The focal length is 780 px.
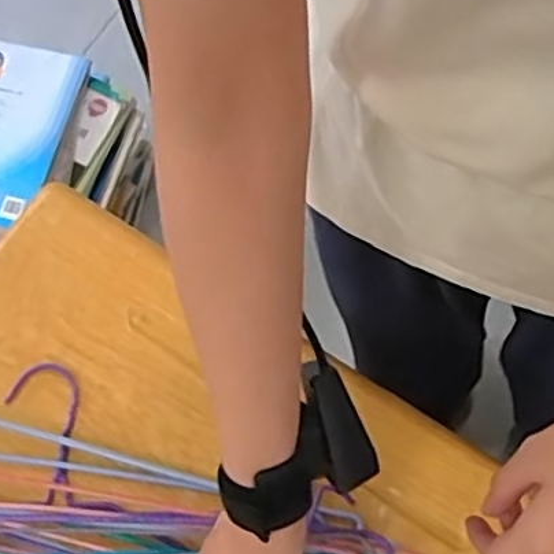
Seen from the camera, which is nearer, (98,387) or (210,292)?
(210,292)

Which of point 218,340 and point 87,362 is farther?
point 87,362

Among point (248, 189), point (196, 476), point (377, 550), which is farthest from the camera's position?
point (196, 476)

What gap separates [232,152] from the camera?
1.054 feet

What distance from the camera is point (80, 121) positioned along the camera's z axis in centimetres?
118.8

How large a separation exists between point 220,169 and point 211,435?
32.0cm

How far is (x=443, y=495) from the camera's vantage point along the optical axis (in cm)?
56.0

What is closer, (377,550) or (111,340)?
(377,550)

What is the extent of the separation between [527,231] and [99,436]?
356 mm

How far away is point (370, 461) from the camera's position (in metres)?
0.446

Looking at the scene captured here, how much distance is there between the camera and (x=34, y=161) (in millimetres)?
1159

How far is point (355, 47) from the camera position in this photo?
323mm

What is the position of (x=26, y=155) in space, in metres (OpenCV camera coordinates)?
(-0.373, -0.181, 1.164)

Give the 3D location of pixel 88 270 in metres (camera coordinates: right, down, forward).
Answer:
(-0.154, -0.005, 0.639)

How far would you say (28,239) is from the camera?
0.652 meters

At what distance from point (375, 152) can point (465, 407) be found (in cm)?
90.0

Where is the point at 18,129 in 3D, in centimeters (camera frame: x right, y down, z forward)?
(-39.1, -22.3, 118.0)

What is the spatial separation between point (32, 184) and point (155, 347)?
24.46 inches

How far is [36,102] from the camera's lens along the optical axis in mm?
1190

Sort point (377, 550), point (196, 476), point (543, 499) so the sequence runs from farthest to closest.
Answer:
point (196, 476)
point (377, 550)
point (543, 499)

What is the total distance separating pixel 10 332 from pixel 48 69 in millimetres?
688

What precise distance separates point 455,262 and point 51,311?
0.333 m

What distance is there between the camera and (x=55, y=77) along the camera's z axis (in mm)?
1198
